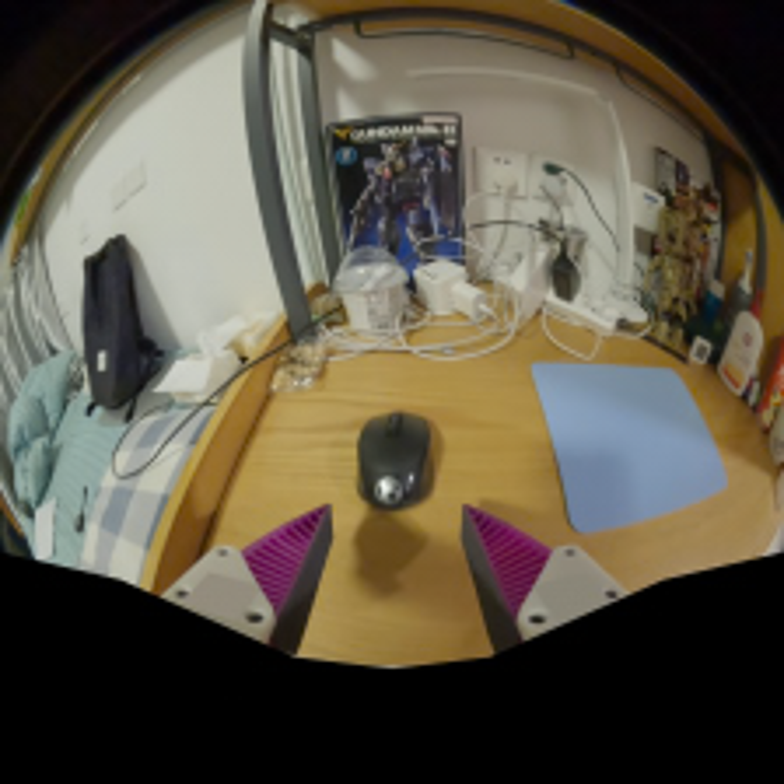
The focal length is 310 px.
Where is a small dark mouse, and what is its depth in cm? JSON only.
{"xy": [397, 463], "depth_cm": 22.8}
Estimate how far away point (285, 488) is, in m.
0.259
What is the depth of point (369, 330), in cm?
40.1
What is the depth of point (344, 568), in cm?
20.2
